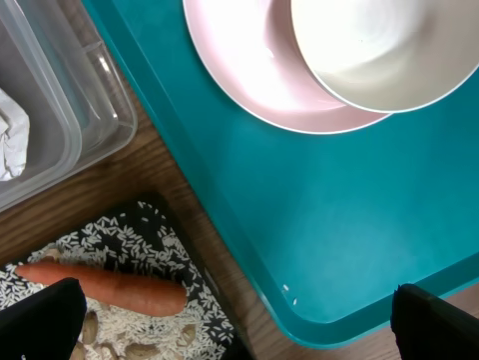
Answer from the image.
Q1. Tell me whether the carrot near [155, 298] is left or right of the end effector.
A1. Easy: left.

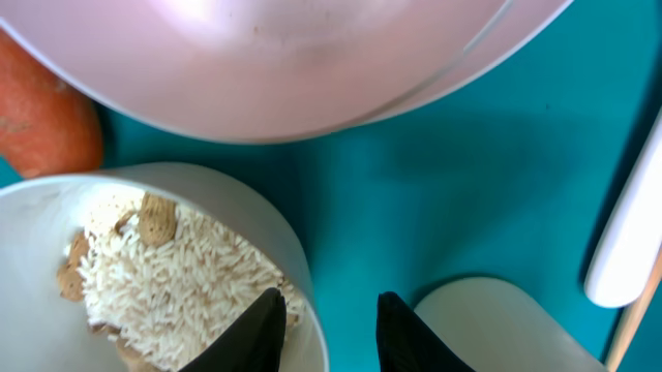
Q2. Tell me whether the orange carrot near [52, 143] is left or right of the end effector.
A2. Easy: left.

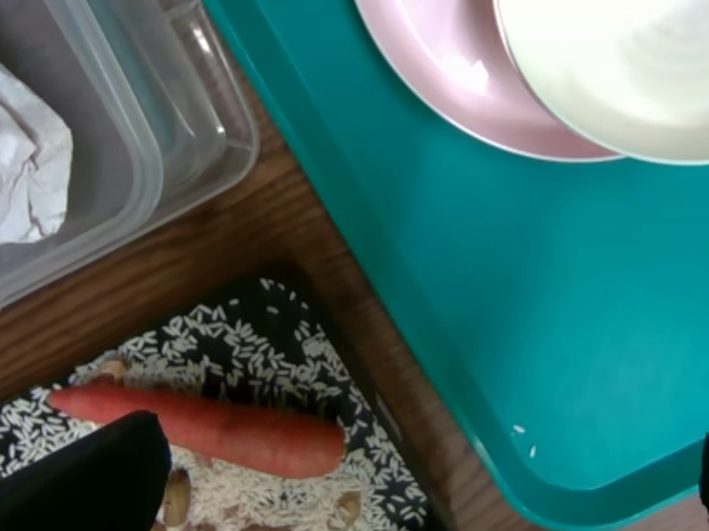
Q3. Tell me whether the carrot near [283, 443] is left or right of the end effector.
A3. Easy: left.

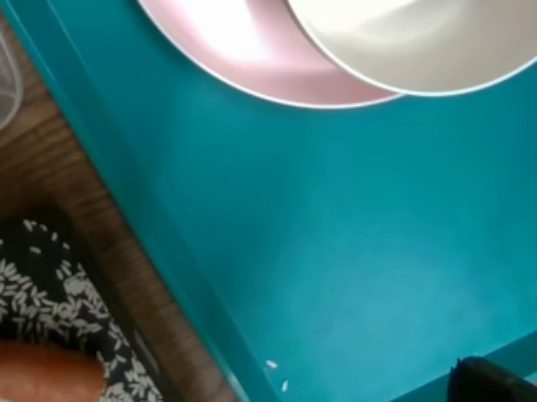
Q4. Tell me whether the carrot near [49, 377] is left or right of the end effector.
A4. Easy: left.

